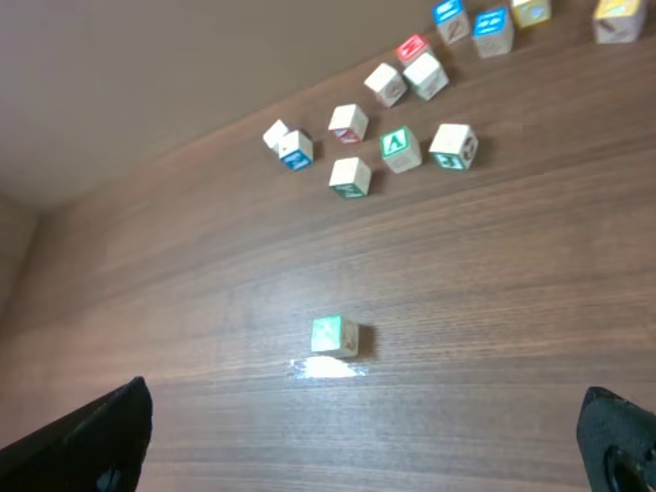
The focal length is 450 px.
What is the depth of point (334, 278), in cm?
44.8
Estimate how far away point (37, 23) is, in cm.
52.5
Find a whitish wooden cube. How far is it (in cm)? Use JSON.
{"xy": [425, 73], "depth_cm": 45.6}
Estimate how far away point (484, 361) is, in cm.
33.9
